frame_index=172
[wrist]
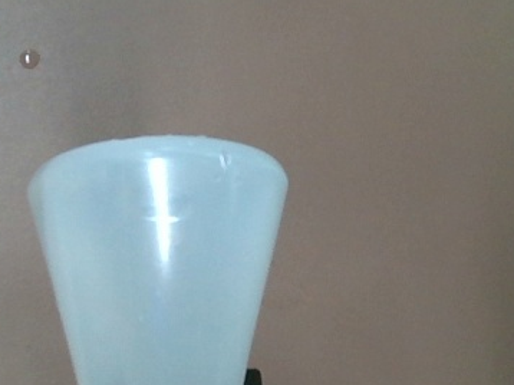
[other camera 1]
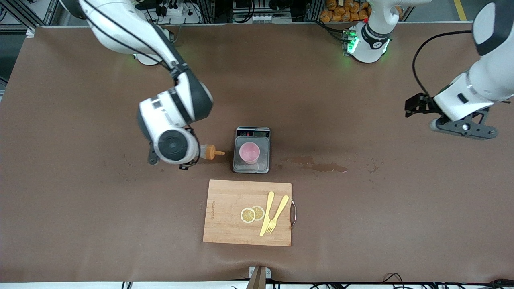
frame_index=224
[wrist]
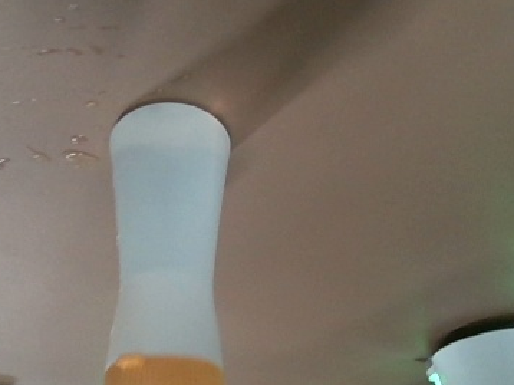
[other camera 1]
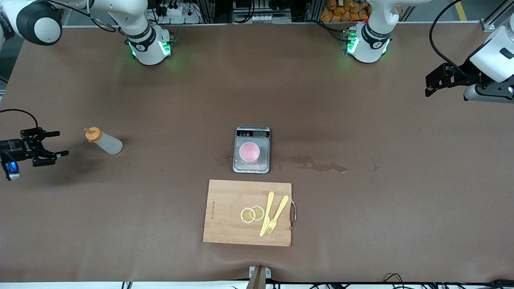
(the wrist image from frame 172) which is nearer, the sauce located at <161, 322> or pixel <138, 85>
the sauce located at <161, 322>

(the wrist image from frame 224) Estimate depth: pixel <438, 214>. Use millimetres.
approx. 422 mm

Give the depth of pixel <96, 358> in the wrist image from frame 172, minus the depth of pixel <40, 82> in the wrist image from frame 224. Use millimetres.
-166 mm

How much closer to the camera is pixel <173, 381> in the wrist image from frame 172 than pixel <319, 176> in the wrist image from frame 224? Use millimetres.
255 mm

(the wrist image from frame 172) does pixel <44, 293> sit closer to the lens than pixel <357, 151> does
yes

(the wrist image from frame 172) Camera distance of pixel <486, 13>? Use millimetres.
approx. 441 mm

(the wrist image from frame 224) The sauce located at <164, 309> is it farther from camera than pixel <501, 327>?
no

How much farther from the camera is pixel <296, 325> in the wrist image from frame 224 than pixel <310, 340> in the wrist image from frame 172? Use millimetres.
213 mm

